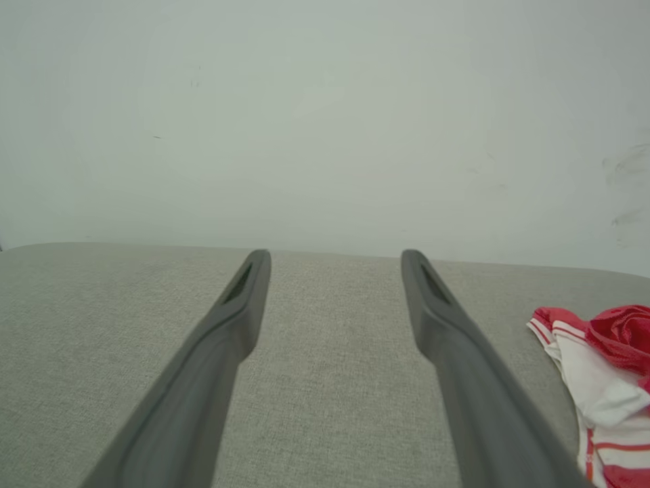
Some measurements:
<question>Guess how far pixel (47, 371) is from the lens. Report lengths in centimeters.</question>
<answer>29.1 cm</answer>
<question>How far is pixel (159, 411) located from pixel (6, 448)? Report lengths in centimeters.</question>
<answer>28.9 cm</answer>
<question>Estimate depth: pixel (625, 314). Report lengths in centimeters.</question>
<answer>24.0 cm</answer>
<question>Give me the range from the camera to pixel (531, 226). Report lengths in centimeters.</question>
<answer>56.2 cm</answer>
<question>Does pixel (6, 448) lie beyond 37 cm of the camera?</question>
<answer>no</answer>
